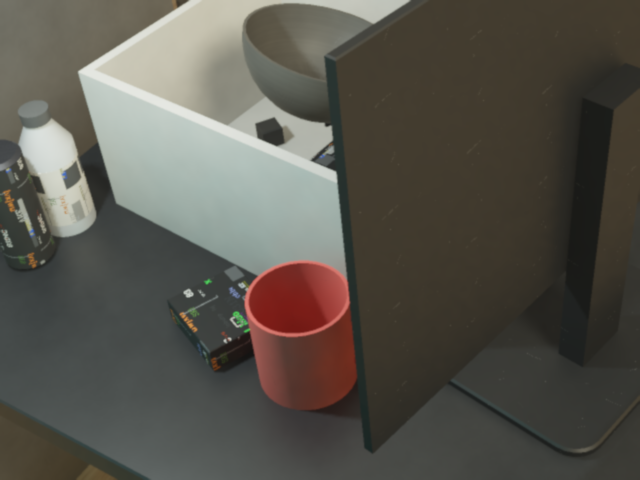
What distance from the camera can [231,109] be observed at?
1.213 metres

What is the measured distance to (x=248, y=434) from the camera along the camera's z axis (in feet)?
2.892

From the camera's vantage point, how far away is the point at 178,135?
96.9 cm

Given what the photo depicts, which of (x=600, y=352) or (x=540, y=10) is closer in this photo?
(x=540, y=10)

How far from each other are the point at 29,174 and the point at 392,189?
532mm

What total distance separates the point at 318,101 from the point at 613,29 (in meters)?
0.317

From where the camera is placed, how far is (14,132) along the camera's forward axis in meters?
1.370

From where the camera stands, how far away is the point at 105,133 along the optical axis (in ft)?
3.468

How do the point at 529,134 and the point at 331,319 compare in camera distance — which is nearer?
the point at 529,134

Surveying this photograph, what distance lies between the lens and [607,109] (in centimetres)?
71.4

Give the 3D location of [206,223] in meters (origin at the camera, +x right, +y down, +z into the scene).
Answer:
(-0.114, -0.017, 1.032)

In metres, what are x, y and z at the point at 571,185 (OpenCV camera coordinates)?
(0.190, -0.041, 0.777)

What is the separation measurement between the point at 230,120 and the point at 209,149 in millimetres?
277

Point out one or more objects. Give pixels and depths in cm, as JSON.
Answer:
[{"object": "monitor", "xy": [493, 212], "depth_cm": 70.2}, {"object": "can", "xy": [21, 213], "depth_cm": 101.5}]

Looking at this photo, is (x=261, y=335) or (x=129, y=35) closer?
(x=261, y=335)

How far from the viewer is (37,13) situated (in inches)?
52.75

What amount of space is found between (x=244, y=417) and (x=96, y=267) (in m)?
0.263

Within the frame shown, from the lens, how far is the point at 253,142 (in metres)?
0.906
